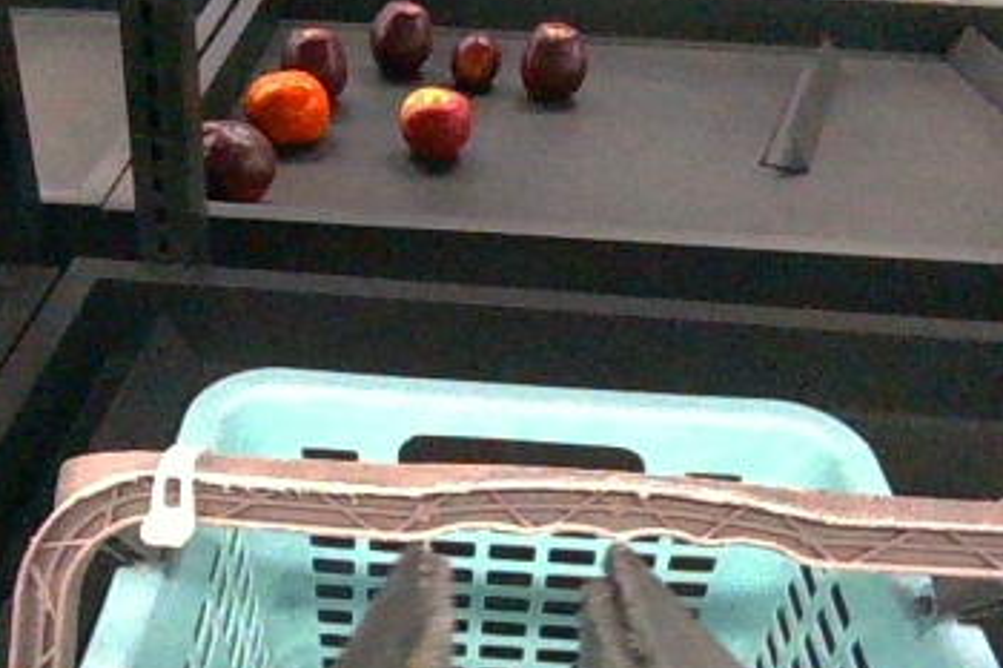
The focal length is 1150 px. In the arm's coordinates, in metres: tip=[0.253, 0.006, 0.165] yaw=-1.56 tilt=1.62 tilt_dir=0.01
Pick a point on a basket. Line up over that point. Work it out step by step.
Basket: at (497, 411)
Where the gripper would land: below the image
Offset right in the image ≈ 0.035 m
Offset up in the image ≈ 0.333 m
Image right, in the arm's axes = (cos(yaw), sin(yaw)) = (cos(-1.56), sin(-1.56)) = (0.011, -1.000)
Image up, in the arm's axes = (-sin(yaw), cos(yaw)) = (1.000, 0.011)
Move = offset right · image right + offset up · image up = 0.035 · (0.011, -1.000) + 0.333 · (1.000, 0.011) = (0.333, -0.031) m
New position = tip + move = (0.253, 0.006) + (0.333, -0.031) = (0.586, -0.025) m
Length of the move = √(0.333² + (-0.031)²) = 0.334 m
Lined up to begin with (within 0.02 m)? 0.334 ≥ 0.02, so no
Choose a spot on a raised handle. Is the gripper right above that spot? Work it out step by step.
Raised handle: at (697, 514)
Where the gripper would land: below the image
Offset right in the image ≈ 0.060 m
Offset up in the image ≈ 0.132 m
Image right, in the arm's axes = (cos(yaw), sin(yaw)) = (cos(-1.56), sin(-1.56)) = (0.011, -1.000)
Image up, in the arm's axes = (-sin(yaw), cos(yaw)) = (1.000, 0.011)
Move = offset right · image right + offset up · image up = 0.060 · (0.011, -1.000) + 0.132 · (1.000, 0.011) = (0.133, -0.059) m
New position = tip + move = (0.253, 0.006) + (0.133, -0.059) = (0.386, -0.053) m
Length of the move = √(0.133² + (-0.059)²) = 0.145 m
Lined up (within 0.02 m)? 0.145 ≥ 0.02, so no
